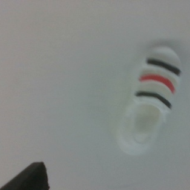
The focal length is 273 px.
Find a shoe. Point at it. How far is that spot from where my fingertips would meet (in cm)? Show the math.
Where the fingertips would meet: pixel (135, 176), depth ~ 11.9 cm
Shoe: pixel (149, 99), depth ~ 30.6 cm
Forward = object depth - fingertip depth = 30.6 - 11.9 = 18.7 cm
Right of the fingertips ~ 2.1 cm
Down from the fingertips ~ -4.1 cm
Straight-line distance = sqrt(forward**2 + right**2 + down**2) = sqrt(18.7**2 + 2.1**2 + (-4.1)**2) = 19.3 cm
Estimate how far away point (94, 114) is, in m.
0.317
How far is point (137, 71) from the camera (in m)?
0.321
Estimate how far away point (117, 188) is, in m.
0.320
